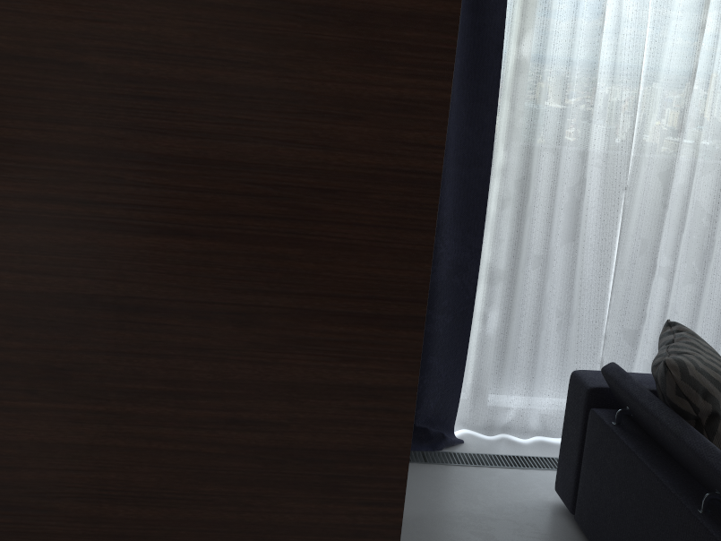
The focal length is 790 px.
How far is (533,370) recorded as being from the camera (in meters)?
3.43

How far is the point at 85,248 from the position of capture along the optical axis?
1.44 m

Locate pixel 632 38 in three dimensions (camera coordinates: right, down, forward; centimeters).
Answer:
(111, -94, 316)

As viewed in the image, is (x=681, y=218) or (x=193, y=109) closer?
(x=193, y=109)

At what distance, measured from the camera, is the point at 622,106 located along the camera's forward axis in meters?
3.23

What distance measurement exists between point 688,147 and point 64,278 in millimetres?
2723

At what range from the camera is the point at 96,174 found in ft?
4.61

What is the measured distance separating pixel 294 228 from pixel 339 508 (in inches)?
22.1

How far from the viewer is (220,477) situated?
1.57 meters

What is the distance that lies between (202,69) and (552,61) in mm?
2155

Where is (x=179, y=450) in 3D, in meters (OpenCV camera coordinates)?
(-0.34, 0.34, 1.55)

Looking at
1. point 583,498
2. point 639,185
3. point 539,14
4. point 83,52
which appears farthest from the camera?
point 639,185

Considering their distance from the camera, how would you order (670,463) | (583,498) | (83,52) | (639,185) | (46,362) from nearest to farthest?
(83,52) → (46,362) → (670,463) → (583,498) → (639,185)

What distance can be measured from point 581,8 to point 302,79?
2120 mm

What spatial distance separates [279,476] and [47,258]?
604 millimetres

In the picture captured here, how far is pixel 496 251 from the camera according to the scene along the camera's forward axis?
335 centimetres

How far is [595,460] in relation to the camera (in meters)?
2.71

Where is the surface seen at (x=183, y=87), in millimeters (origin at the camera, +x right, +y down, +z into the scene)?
(-318, -327, 1385)

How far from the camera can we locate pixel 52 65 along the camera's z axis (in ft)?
4.44

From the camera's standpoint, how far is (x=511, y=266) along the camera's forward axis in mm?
3302

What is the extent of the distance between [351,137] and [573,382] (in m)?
1.78

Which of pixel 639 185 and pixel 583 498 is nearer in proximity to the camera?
pixel 583 498

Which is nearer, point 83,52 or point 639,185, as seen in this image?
point 83,52
